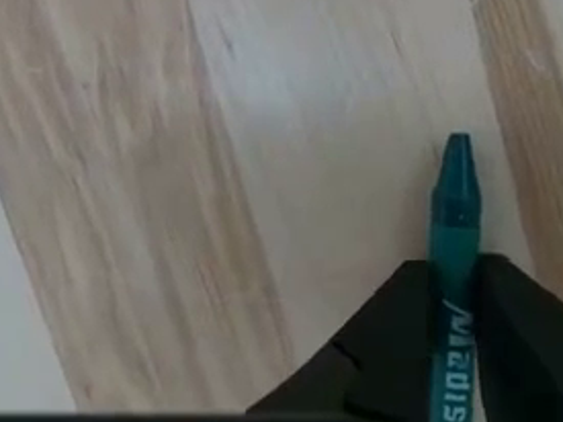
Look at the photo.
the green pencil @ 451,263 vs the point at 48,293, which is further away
point at 48,293
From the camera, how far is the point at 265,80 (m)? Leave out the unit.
0.094
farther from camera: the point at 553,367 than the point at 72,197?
No.
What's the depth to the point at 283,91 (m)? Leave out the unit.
0.093
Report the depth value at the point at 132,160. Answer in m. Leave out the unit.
0.104
